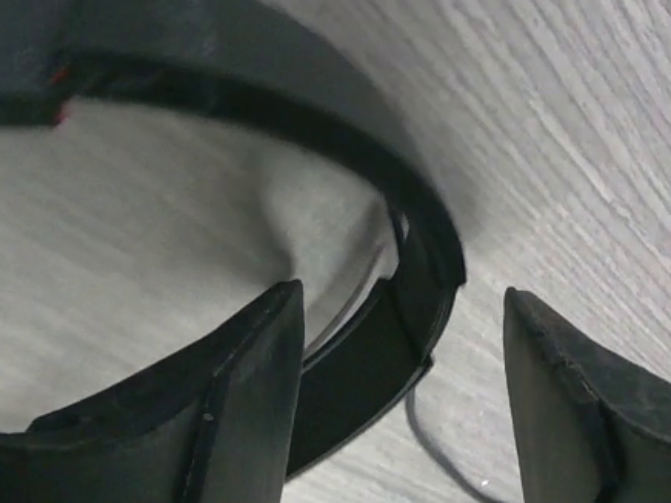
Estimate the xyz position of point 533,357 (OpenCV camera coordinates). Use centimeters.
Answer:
(3.2, 1.7, 10.6)

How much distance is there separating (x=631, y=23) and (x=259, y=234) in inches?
3.60

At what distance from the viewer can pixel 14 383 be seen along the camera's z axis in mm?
158

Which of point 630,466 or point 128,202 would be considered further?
point 128,202

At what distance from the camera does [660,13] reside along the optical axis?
0.13 meters

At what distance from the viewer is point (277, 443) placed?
0.12 meters

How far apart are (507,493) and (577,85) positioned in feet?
0.49

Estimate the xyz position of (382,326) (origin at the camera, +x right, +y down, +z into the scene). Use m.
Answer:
(0.012, 0.018, 0.161)

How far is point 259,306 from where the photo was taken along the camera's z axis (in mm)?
128

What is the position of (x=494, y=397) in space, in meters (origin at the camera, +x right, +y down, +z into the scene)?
(0.048, 0.043, 0.196)

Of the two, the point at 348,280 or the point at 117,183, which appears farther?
the point at 348,280

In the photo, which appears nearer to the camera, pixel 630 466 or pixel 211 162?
pixel 630 466

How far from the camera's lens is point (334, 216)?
0.483 feet

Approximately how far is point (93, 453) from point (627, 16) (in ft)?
0.42

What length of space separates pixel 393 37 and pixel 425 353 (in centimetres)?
7.3

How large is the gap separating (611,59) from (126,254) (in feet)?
0.36

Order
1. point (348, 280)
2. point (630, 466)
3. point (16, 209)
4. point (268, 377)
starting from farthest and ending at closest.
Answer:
point (348, 280) → point (16, 209) → point (268, 377) → point (630, 466)

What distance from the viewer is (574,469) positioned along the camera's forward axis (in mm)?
80

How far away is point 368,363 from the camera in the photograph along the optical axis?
164mm

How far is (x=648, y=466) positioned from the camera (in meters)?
0.06

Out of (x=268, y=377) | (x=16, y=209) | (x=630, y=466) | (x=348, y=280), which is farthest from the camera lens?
(x=348, y=280)

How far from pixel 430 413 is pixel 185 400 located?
122 mm

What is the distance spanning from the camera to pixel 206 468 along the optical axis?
8.1cm
